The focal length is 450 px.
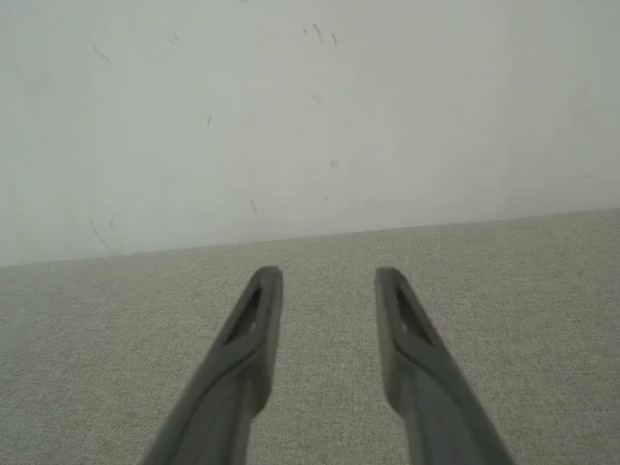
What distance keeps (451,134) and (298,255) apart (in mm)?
255

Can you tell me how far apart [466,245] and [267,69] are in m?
0.317

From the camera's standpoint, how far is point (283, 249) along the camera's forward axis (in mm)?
469

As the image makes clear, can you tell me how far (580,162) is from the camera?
53.5 centimetres

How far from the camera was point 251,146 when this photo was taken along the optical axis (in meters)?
0.598

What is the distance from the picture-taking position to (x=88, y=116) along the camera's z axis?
0.616 meters

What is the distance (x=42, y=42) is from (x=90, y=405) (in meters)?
0.491

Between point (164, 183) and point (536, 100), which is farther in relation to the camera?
point (164, 183)

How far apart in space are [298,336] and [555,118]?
412 mm

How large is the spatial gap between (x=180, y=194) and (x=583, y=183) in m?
0.541

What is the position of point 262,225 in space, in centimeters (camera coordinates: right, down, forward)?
(-7.0, -1.1, 65.6)

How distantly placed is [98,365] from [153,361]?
0.143 ft

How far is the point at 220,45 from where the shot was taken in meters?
0.539

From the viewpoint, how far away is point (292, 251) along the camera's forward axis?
460mm

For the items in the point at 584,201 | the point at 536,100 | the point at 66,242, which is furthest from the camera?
the point at 66,242

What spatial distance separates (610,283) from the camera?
0.326 metres

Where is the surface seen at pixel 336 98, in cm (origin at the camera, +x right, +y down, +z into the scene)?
(3.3, -16.6, 54.7)

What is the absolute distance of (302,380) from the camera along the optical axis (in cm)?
28.6

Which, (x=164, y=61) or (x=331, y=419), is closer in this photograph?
(x=331, y=419)

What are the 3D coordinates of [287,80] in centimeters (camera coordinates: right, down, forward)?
(-2.8, -18.6, 54.7)

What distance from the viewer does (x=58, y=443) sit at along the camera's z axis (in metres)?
0.277

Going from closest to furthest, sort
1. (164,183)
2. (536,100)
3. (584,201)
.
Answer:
(536,100) < (584,201) < (164,183)
